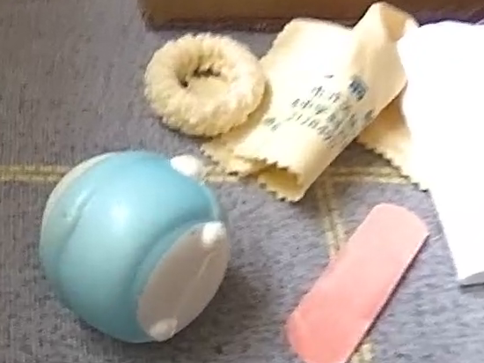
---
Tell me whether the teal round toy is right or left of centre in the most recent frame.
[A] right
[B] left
[B] left
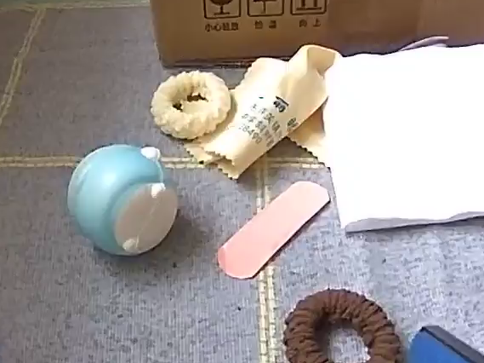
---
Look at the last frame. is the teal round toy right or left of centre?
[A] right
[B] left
[B] left
